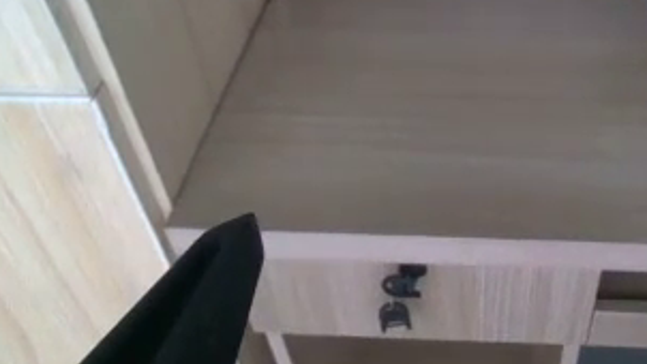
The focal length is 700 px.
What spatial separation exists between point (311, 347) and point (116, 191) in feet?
0.985

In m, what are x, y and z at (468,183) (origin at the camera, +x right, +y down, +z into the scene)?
(0.109, 0.001, 0.522)

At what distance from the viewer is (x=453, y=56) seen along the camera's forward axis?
0.640 m

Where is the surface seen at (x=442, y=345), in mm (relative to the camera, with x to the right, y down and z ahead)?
(181, 251, 1043)

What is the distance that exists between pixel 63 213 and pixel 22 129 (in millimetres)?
71

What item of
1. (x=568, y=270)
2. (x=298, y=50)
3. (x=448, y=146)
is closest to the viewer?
(x=568, y=270)

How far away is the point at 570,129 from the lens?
21.69 inches

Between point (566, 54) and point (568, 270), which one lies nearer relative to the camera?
point (568, 270)

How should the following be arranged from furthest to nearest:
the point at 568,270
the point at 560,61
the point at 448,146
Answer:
the point at 560,61
the point at 448,146
the point at 568,270

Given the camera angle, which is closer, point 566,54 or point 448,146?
point 448,146

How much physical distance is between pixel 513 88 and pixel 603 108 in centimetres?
7.9

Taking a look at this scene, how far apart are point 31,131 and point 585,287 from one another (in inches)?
15.64

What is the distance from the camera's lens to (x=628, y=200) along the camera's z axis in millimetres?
489

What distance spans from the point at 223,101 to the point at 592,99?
312 millimetres

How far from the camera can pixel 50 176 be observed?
1.668 feet

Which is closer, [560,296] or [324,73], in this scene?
[560,296]

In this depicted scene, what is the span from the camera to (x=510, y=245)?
476 mm

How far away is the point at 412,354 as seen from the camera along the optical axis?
3.419ft

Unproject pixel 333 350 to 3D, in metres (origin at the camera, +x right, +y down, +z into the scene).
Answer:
(0.012, 0.197, 0.813)

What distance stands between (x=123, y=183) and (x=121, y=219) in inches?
1.44

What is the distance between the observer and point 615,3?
2.222ft

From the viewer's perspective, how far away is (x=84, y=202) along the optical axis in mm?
521

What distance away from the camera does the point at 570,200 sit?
19.52 inches
